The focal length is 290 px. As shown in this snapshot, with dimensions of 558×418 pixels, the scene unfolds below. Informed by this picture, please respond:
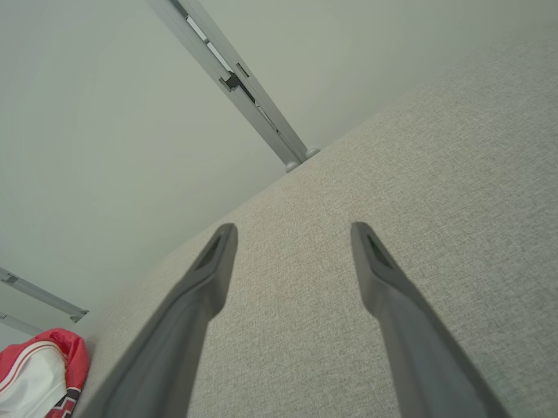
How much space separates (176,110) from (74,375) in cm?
52.2

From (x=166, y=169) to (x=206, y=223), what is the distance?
19.2 cm

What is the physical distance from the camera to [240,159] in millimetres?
724

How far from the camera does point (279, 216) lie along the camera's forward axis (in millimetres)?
350

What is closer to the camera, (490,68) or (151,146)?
(490,68)

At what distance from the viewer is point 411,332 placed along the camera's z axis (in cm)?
6.7

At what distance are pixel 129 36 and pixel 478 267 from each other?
677 mm

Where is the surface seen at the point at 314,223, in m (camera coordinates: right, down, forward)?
(0.037, 0.015, 0.298)

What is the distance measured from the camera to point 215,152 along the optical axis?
70.8cm

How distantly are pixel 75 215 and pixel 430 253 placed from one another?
0.892m

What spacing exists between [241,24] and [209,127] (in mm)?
227

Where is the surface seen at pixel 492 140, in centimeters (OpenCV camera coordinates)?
(17.8, -5.7, 23.3)

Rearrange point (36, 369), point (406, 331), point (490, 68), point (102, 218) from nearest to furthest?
point (406, 331), point (490, 68), point (36, 369), point (102, 218)

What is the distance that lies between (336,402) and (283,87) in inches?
23.42

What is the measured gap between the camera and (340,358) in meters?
0.191

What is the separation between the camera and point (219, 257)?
0.088 m

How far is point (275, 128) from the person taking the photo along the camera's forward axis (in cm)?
68.5

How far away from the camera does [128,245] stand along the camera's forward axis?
86.5 cm

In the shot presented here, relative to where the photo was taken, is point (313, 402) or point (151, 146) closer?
point (313, 402)

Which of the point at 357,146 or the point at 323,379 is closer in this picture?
the point at 323,379

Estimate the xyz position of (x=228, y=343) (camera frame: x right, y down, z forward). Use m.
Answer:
(-0.046, 0.122, 0.260)

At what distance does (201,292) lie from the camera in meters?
0.078

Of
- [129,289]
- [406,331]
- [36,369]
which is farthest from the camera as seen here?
[129,289]
